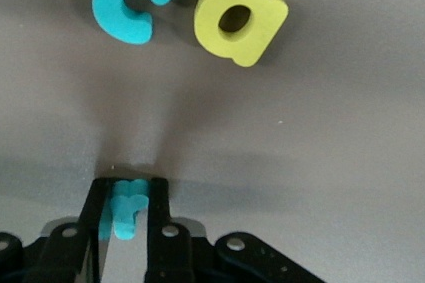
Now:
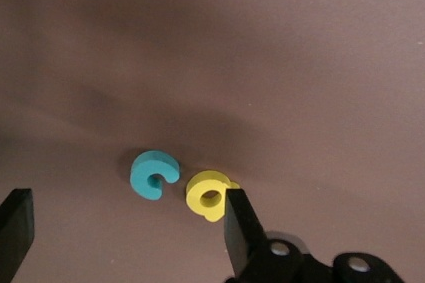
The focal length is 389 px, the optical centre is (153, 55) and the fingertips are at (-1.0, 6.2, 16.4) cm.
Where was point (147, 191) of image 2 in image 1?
[127, 29]
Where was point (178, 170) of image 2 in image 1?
out of view
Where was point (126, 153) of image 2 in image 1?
out of view
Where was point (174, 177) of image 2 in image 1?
out of view
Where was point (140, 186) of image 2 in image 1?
[113, 21]
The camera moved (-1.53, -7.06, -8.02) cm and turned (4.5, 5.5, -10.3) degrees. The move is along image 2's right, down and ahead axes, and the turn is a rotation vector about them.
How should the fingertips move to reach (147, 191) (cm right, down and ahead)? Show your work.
Match in image 1: (127, 29)
Lens distortion: small
Corrected for the turn = (127, 29) rotated by (-4.5, -5.5, 10.3) degrees = (92, 52)
Parallax in y = 52 - 191 = -139 px
Pixels from centre = 52 - 55 = -3 px
Depth = (focal length × move down - pixels from centre × move ahead) / parallax = (389 × (-7.06) - (-3) × (-8.02)) / (-139) = (-2746.34 - 24.06) / (-139) = -2770.4 / (-139) = 19.9 cm
Right of the camera = (x - centre x) × depth / focal length = (147 - 153) × 19.9 / 389 = -0.3 cm
Down from the camera = (y - centre y) × depth / focal length = (191 - 55) × 19.9 / 389 = 7.0 cm
Offset = (right, down, depth) - fingertips = (-0.3, 7.0, 19.9) - (-1.0, 6.2, 16.4) = (0.7, 0.8, 3.5) cm
Between the fingers? no
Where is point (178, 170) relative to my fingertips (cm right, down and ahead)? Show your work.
Match in image 1: out of view, so can't triangulate
Depth ≈ 19.4 cm
Right of the camera = (x - centre x) × depth / focal length = (178 - 153) × 19.4 / 389 = 1.2 cm
Down from the camera = (y - centre y) × depth / focal length = (170 - 55) × 19.4 / 389 = 5.7 cm
Offset = (right, down, depth) - fingertips = (1.2, 5.7, 19.4) - (-1.0, 6.2, 16.4) = (2.2, -0.5, 3.0) cm
Between the fingers? no
